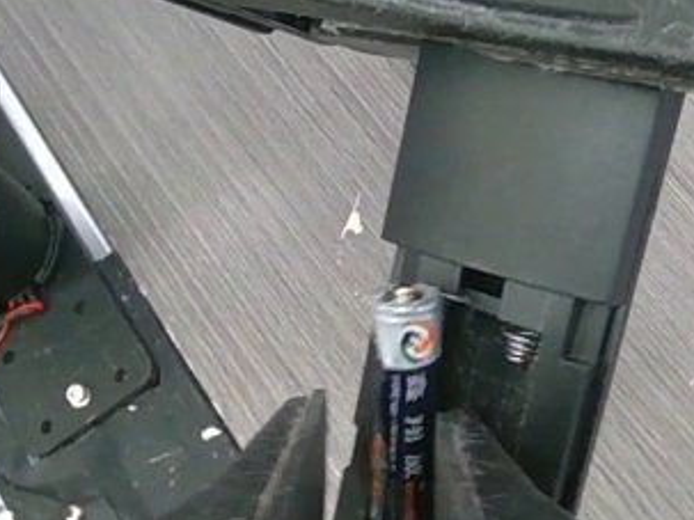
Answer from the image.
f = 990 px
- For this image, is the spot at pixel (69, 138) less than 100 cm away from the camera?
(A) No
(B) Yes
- (B)
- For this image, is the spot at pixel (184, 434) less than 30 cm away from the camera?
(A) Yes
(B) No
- (B)
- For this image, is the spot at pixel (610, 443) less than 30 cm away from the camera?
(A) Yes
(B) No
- (B)
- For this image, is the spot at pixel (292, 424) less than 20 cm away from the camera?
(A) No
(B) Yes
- (B)
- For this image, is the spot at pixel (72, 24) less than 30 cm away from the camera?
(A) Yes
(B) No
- (B)
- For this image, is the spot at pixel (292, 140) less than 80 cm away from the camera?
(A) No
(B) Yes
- (B)
